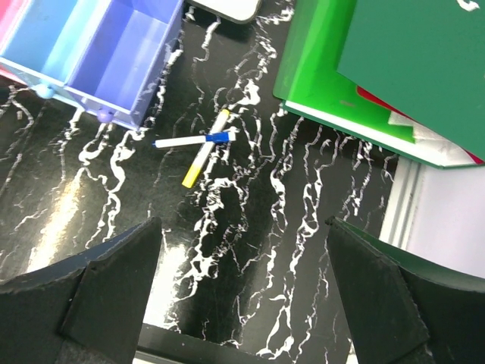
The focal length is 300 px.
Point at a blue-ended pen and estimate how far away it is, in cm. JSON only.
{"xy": [224, 136], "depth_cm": 40.2}
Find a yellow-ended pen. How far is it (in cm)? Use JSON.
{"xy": [202, 155], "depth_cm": 41.4}
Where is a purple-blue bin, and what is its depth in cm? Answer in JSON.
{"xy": [115, 79], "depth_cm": 40.6}
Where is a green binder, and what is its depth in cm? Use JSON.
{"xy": [414, 52], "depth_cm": 36.6}
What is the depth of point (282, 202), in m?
0.433
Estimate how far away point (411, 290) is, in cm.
7.3
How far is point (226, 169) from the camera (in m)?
0.424
